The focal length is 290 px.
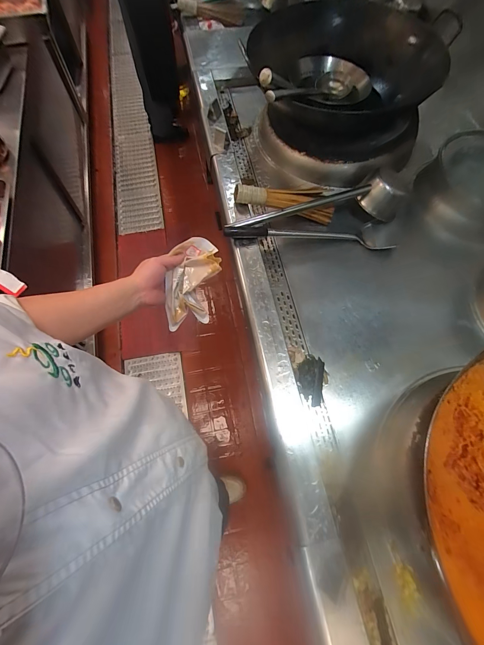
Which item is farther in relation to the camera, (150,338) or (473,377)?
(150,338)

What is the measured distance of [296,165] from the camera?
983 mm

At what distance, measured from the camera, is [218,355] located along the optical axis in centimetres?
149.1

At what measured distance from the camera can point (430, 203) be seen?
3.064 feet

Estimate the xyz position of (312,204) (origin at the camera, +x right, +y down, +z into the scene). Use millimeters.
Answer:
(203, -339, 844)

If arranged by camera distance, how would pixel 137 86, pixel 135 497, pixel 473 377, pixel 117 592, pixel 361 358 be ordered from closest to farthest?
pixel 117 592 → pixel 135 497 → pixel 473 377 → pixel 361 358 → pixel 137 86

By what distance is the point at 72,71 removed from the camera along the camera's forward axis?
2.002 meters

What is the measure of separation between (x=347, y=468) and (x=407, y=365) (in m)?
0.326

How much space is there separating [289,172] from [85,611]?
3.684 feet

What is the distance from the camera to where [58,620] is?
0.145 metres

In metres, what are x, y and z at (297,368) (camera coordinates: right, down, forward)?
(0.137, 0.114, 0.719)

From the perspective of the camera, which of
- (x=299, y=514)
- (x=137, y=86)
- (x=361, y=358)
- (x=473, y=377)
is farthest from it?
(x=137, y=86)

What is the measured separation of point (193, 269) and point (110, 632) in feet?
1.608

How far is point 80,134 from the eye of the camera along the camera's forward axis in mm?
1878

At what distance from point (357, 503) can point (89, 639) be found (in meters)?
0.605

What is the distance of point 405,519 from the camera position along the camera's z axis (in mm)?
566

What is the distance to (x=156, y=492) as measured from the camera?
0.863ft

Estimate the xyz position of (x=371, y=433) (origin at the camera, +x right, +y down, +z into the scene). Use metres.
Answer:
(0.294, 0.253, 0.667)

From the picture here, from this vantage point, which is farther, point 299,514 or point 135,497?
point 299,514

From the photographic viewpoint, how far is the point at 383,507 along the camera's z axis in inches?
23.42

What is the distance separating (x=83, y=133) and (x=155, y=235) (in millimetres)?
824

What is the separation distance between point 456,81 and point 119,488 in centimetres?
176.9
